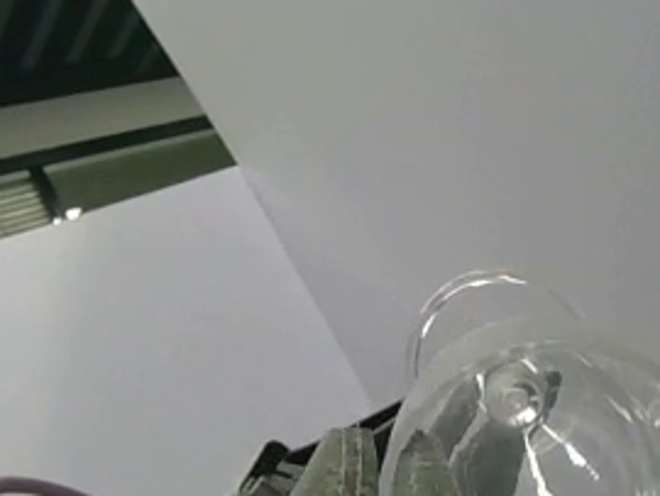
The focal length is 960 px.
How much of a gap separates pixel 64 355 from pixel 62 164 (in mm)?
2422

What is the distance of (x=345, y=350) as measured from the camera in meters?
1.127

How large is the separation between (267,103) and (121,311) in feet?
0.907

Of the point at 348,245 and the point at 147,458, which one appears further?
the point at 348,245

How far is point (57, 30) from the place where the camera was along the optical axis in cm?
299.4

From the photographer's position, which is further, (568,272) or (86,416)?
(86,416)

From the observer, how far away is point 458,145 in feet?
2.893

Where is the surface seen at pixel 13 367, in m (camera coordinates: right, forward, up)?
(-0.309, 0.967, -0.119)

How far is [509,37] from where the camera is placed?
0.798 metres

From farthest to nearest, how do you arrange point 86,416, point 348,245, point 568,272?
point 348,245 → point 86,416 → point 568,272

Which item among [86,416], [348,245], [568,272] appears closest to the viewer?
[568,272]

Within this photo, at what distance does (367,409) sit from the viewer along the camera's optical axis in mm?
1115

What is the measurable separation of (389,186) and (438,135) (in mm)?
96

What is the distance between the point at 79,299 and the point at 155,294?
0.082 meters

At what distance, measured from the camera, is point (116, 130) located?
133.75 inches

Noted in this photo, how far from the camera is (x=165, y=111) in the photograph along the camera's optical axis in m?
3.553

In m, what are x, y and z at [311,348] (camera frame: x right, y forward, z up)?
(-0.020, 1.126, -0.118)

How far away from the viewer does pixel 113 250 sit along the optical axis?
1.073m

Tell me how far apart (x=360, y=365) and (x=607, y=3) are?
537mm

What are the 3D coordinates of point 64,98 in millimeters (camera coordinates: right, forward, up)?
(-871, 3329, 487)

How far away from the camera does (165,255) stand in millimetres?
1097

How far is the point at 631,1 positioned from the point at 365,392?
57.8 centimetres

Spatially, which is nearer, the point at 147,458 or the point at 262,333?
the point at 147,458
